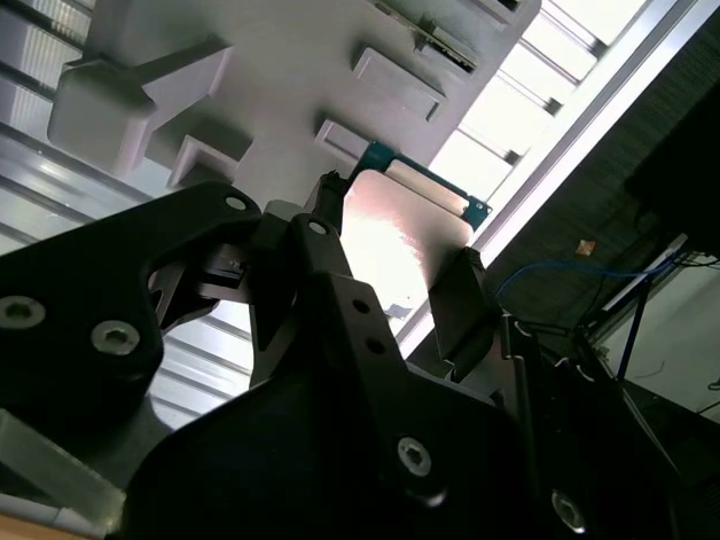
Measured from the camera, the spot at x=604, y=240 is 1.239m away.
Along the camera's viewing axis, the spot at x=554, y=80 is 0.279m out.
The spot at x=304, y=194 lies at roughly 0.313m from the camera.
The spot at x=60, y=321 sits 0.063m from the camera.
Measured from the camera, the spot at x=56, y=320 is 0.063m away.
